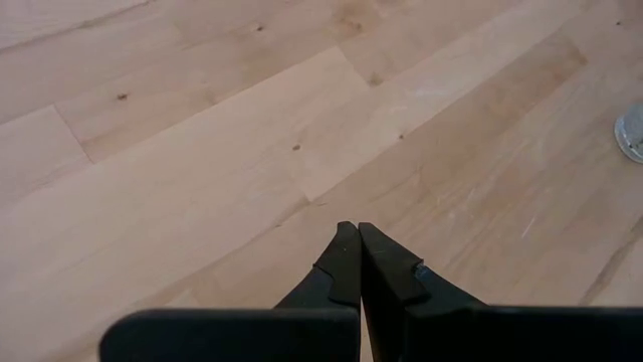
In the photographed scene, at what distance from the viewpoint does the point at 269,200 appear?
21.5 cm

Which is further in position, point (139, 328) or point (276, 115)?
point (276, 115)

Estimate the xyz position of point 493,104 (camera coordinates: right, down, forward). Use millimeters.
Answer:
(153, -73, 291)

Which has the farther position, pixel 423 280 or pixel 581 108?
pixel 581 108

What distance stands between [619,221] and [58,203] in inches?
17.14

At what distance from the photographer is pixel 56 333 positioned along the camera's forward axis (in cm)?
16.8

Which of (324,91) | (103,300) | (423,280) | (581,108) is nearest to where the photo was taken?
(423,280)

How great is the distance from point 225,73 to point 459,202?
20.0cm

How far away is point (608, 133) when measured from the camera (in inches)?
12.69

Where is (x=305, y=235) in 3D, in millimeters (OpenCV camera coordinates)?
(-12, 34, 215)

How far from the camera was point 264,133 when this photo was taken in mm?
227

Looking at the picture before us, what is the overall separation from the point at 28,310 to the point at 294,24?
9.81 inches

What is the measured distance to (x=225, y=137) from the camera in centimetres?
21.9

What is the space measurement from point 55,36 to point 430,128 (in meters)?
0.27

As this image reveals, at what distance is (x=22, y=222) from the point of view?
176 millimetres

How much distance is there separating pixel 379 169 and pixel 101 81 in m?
0.20

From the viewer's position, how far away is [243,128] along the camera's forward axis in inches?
8.81

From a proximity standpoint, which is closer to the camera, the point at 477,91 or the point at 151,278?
the point at 151,278

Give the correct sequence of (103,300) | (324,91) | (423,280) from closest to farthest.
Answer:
(423,280)
(103,300)
(324,91)

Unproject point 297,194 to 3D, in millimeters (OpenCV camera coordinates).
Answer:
(-18, 7, 221)

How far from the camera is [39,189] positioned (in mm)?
183

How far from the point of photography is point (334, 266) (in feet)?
0.24

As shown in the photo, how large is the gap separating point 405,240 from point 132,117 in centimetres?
20.1
